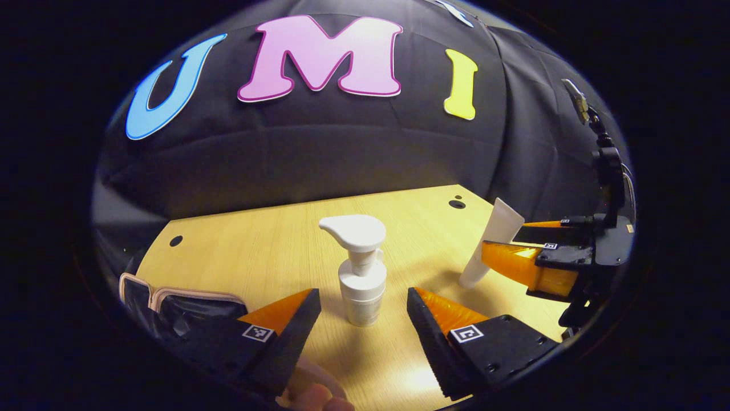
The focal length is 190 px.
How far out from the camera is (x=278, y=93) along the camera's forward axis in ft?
0.949

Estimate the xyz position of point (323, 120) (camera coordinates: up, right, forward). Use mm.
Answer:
(233, -107, 374)

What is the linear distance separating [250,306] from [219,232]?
0.282 meters

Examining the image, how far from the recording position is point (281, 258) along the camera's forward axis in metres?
0.325

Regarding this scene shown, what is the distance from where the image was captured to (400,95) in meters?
0.389

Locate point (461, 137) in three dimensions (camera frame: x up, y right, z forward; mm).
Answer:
(286, 324, 543)

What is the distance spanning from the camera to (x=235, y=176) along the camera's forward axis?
1.240 feet

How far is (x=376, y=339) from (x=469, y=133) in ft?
2.351

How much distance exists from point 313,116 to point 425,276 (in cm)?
44.5

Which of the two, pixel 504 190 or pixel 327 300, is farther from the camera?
pixel 504 190

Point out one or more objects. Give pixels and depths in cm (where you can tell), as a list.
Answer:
- tube (499, 222)
- upright pump bottle (360, 268)
- counter (268, 245): 35.4 cm

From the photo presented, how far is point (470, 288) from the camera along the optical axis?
270 mm

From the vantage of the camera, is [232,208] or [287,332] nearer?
[287,332]

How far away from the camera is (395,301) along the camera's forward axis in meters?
0.254

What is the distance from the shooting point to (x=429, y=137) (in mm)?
500

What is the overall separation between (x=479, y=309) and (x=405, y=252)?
0.198 m

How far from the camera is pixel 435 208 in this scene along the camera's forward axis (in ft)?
1.684

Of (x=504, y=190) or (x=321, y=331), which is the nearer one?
(x=321, y=331)
